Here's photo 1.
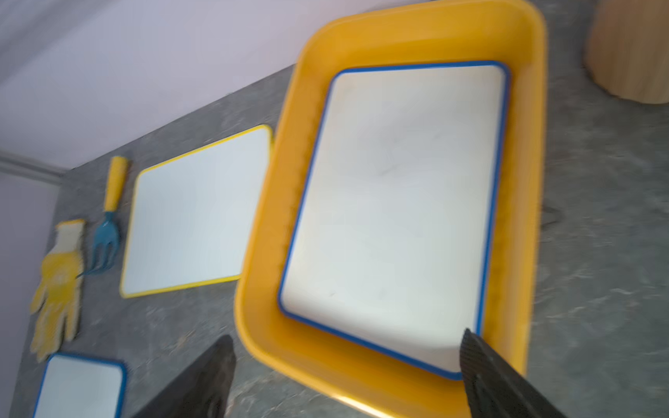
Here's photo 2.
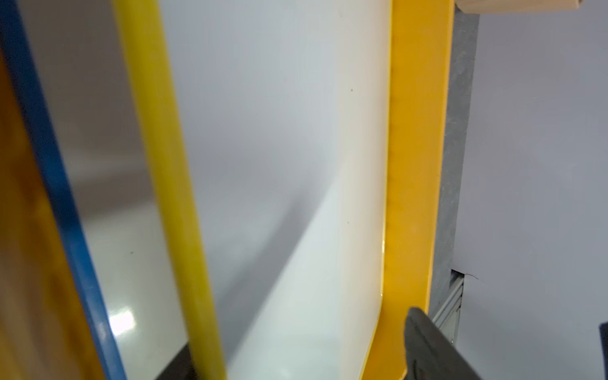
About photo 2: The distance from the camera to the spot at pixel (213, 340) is 7.2 centimetres.
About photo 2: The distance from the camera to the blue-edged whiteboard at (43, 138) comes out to 11.4 centimetres.
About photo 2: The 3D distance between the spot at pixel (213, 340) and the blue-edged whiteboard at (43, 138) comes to 10.8 centimetres.
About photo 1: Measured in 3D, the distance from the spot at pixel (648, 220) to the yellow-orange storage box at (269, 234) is 35.2 centimetres.
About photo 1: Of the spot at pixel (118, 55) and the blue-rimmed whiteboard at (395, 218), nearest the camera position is the blue-rimmed whiteboard at (395, 218).
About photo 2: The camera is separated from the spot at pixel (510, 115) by 46.8 centimetres.
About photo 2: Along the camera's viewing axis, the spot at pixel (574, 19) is 38.1 centimetres out.
